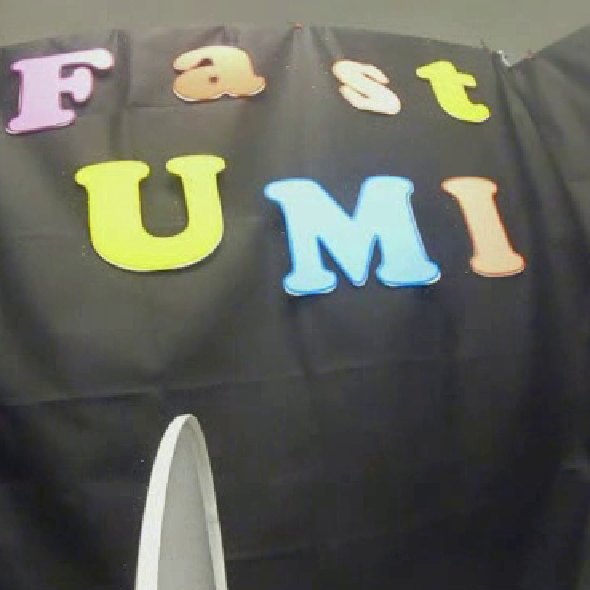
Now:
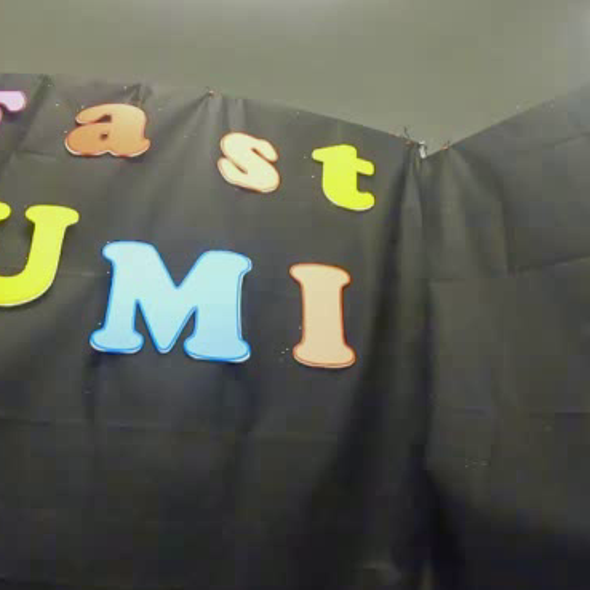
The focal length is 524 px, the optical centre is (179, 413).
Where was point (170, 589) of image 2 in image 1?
[415, 529]
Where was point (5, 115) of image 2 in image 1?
[96, 74]
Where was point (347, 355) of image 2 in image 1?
[517, 262]
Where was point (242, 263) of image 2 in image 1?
[402, 184]
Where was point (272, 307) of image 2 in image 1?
[442, 224]
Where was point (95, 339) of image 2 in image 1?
[288, 284]
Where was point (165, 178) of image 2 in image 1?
[294, 112]
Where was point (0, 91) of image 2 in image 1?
[78, 52]
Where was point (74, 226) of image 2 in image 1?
[223, 172]
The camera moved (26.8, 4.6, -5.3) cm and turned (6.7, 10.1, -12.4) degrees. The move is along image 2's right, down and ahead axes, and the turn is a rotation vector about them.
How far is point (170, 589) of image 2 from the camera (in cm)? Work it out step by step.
Same point in image 1: (415, 529)
Lens distortion: too large to triangulate
Depth by eye ≈ 113.7 cm
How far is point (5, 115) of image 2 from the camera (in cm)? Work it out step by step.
Same point in image 1: (96, 74)
Lens distortion: too large to triangulate
Depth by eye ≈ 112.9 cm
